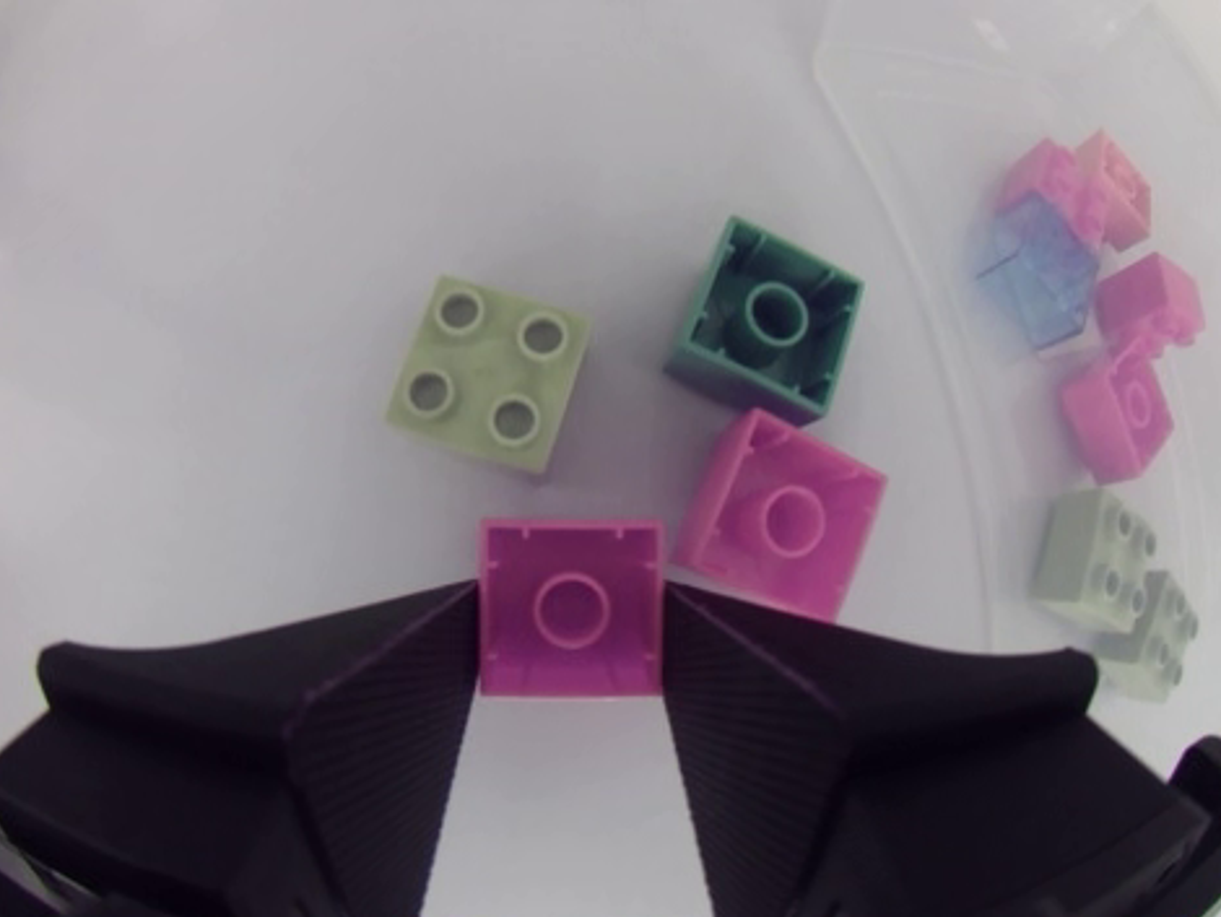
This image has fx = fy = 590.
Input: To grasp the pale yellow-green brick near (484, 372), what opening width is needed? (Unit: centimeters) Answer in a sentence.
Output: The breadth of the pale yellow-green brick near (484, 372) is about 3.1 centimeters.
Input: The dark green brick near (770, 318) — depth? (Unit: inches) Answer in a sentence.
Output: The distance from the camera to the dark green brick near (770, 318) is 4.5 inches.
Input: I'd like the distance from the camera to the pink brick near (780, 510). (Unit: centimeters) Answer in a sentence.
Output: From the viewpoint of this photo, the pink brick near (780, 510) is 10.6 centimeters away.
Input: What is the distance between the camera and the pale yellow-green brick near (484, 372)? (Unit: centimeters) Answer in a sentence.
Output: Seen from the camera, the pale yellow-green brick near (484, 372) lies at a depth of 10.7 centimeters.
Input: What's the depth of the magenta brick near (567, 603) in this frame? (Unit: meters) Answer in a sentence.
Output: Measured from the camera, the magenta brick near (567, 603) is 0.092 meters away.
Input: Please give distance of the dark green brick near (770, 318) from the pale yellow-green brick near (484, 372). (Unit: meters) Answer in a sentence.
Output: The real-world distance between the dark green brick near (770, 318) and the pale yellow-green brick near (484, 372) is approximately 0.059 meters.
